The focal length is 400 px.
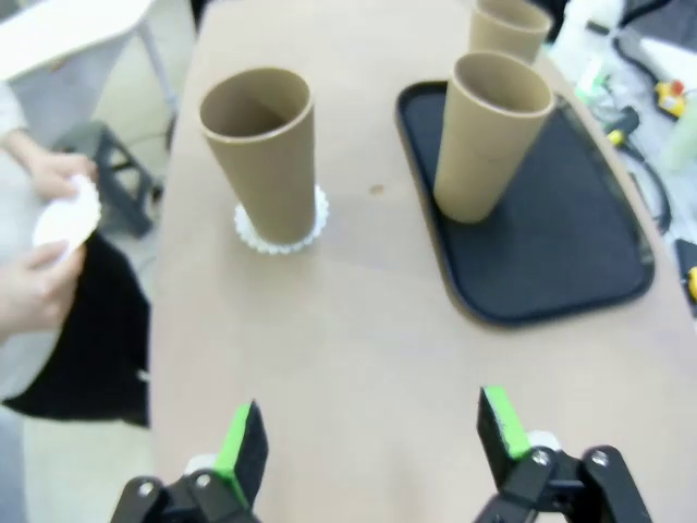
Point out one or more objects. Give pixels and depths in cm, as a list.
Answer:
- coaster [245,232]: 39.7 cm

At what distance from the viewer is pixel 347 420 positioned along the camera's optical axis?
316mm

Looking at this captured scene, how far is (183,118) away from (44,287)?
303mm

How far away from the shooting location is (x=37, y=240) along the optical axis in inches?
13.41

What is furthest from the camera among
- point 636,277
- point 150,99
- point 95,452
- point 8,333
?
point 150,99

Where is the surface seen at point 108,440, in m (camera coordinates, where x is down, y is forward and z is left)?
(0.616, 1.146, 0.853)

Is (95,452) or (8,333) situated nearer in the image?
(8,333)

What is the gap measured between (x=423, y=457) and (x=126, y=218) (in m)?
1.383

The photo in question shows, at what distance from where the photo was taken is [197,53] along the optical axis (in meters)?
0.560

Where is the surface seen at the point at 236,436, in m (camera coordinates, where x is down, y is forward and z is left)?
(0.049, 0.105, 0.032)

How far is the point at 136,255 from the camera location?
1388 millimetres

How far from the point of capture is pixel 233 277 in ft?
1.231

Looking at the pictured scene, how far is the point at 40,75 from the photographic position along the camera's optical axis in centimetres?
221.0

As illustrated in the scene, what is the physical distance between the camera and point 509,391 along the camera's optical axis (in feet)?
1.060

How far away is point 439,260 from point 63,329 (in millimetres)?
471

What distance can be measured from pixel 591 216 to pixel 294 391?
1.240 feet

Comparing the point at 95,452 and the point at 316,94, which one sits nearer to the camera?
the point at 316,94

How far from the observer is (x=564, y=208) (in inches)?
16.02
